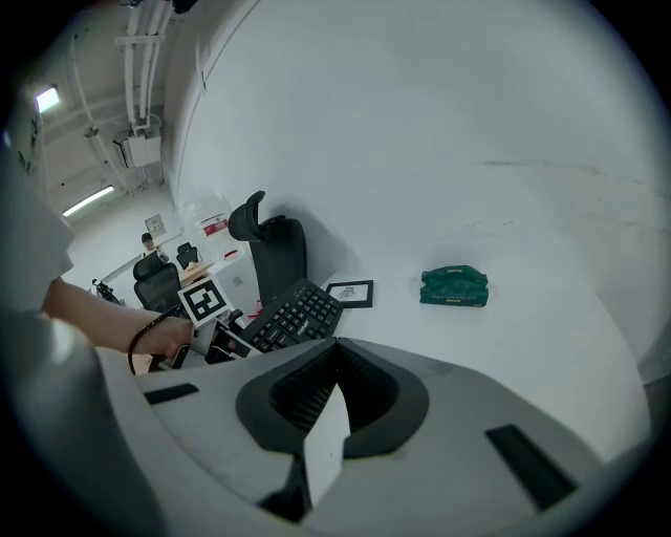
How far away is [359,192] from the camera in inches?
17.25

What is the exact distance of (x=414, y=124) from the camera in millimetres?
272

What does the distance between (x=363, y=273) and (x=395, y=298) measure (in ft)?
0.56

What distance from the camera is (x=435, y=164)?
0.964ft

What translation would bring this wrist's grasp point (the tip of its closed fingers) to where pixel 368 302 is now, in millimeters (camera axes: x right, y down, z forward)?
(99, 57, 324)

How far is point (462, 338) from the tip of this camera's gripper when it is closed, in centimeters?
33.2

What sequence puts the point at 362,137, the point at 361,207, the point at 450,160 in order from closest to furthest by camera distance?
the point at 450,160 → the point at 362,137 → the point at 361,207

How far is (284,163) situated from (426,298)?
65.5 cm

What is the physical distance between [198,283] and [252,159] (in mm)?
694

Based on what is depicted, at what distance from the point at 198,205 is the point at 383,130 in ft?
3.65

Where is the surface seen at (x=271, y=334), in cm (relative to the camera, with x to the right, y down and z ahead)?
(-13.3, 14.5, 29.6)

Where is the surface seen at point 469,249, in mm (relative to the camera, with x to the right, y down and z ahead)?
(337, -36, 330)

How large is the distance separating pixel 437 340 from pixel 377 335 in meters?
0.13

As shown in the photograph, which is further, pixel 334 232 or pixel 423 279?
pixel 334 232

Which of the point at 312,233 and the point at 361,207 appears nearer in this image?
the point at 361,207

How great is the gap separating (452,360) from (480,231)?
29.7 centimetres

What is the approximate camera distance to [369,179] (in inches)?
15.86

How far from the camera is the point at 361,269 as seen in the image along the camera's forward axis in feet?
1.86

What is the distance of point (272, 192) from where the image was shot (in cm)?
64.7

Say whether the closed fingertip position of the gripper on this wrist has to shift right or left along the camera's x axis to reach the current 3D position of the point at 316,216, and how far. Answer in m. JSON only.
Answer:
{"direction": "left", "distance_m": 0.067}

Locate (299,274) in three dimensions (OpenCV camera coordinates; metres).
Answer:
(-0.124, 0.037, 0.527)

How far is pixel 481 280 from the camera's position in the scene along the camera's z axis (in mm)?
286

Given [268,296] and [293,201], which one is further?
[268,296]

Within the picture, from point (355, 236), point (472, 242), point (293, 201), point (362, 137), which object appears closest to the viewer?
point (472, 242)

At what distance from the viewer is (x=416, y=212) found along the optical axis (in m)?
0.37

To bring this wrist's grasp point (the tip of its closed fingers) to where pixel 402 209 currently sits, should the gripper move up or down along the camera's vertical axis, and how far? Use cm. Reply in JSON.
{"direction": "up", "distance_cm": 19.8}

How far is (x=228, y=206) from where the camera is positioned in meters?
0.96
